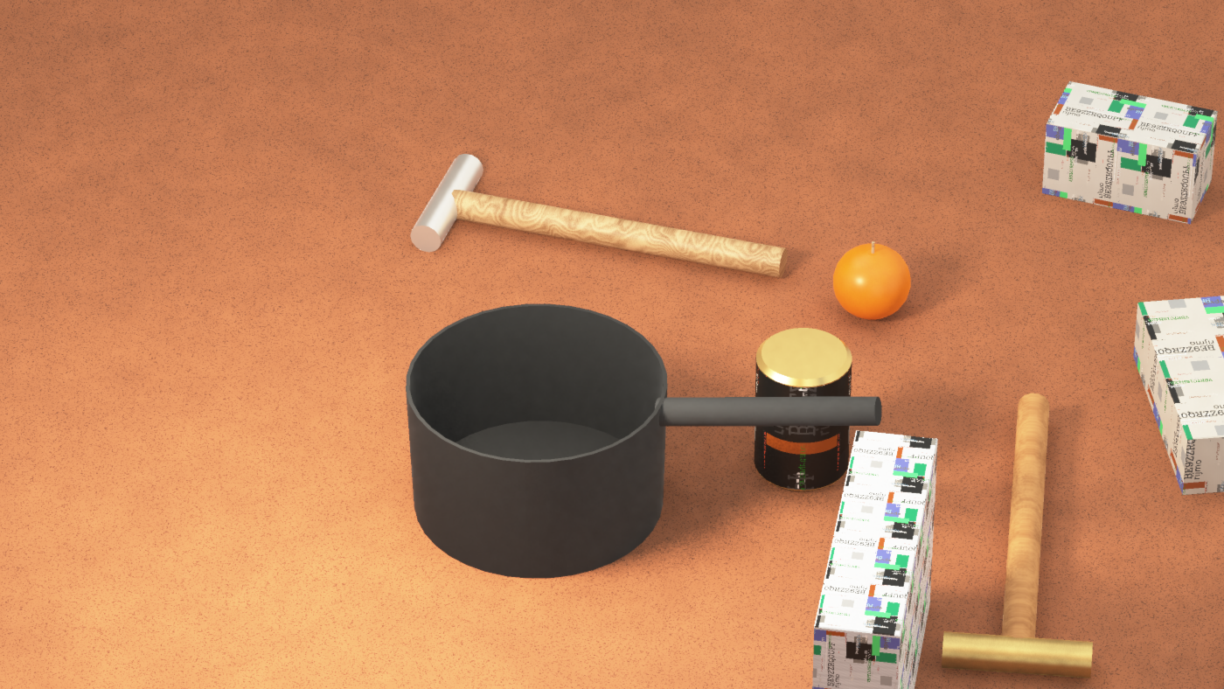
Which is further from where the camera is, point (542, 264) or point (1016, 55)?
point (1016, 55)

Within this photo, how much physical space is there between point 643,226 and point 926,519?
0.57 meters

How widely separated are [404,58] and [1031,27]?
0.56 m

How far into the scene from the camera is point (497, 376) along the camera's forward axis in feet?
11.95

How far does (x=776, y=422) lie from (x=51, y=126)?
0.85 metres

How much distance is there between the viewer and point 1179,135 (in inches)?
152.39

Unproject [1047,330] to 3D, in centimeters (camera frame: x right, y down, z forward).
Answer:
(35.5, -1.1, 377.5)

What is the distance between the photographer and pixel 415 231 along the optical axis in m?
3.86

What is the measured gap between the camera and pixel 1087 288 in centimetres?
382.1

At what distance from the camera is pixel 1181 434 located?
3589 millimetres

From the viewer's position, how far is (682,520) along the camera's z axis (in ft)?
11.75

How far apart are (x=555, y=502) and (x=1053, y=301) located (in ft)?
1.78

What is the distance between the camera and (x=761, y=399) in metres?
3.49

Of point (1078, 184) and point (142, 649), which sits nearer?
point (142, 649)

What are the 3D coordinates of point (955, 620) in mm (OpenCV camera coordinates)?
(258, 207, 3484)

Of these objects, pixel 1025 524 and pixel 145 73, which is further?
pixel 145 73

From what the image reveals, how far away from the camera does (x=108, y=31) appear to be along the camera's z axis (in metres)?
4.14

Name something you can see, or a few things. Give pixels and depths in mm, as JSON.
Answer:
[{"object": "hammer", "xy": [1022, 574], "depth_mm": 3488}]
